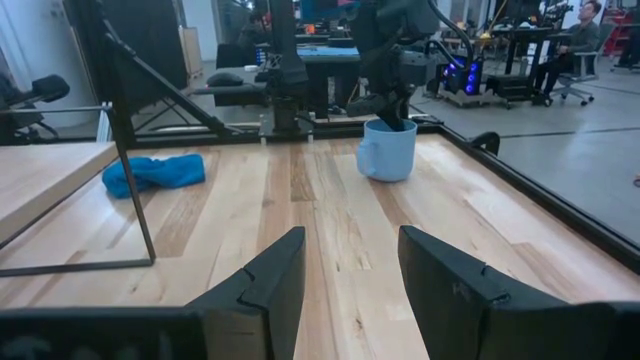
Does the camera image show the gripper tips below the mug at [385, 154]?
yes
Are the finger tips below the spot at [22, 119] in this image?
yes
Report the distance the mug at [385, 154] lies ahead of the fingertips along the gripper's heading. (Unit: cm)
roughly 41.5 cm
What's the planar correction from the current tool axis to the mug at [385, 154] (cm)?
9.3 cm to the right, 9.0 cm down
